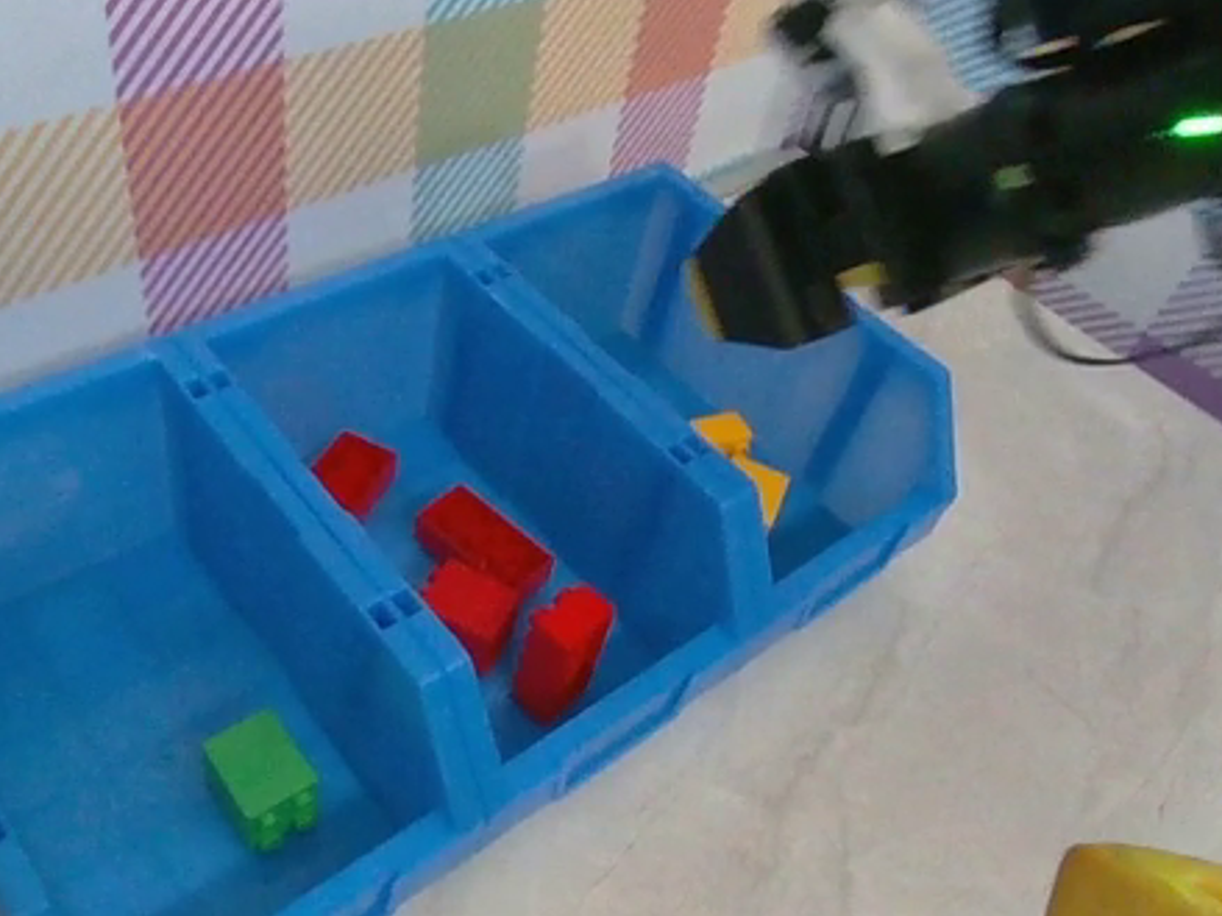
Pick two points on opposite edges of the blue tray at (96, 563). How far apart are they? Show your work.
True span ≈ 24.8 cm
Edges: (261, 304), (562, 792)
Span in pixels = sqrt((562 - 261)^2 + (792 - 304)^2) = 573 px
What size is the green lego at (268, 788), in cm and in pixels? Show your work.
True span ≈ 4.9 cm
Edges: (232, 727), (295, 832)
Span in pixels = sqrt((295 - 232)^2 + (832 - 727)^2) = 122 px
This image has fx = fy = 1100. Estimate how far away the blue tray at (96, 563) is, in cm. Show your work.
Depth = focal length * true span / span in pixels = 1100 * 24.8 / 573 = 47.6 cm
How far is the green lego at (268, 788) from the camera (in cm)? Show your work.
Depth = focal length * true span / span in pixels = 1100 * 4.9 / 122 = 44.2 cm
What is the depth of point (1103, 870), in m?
0.085
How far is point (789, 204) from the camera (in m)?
0.391
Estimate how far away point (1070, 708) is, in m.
0.542
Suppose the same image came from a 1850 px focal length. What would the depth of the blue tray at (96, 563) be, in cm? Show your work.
Depth = focal length * true span / span in pixels = 1850 * 24.8 / 573 = 80.1 cm
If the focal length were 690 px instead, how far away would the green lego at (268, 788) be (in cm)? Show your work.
Depth = focal length * true span / span in pixels = 690 * 4.9 / 122 = 27.7 cm
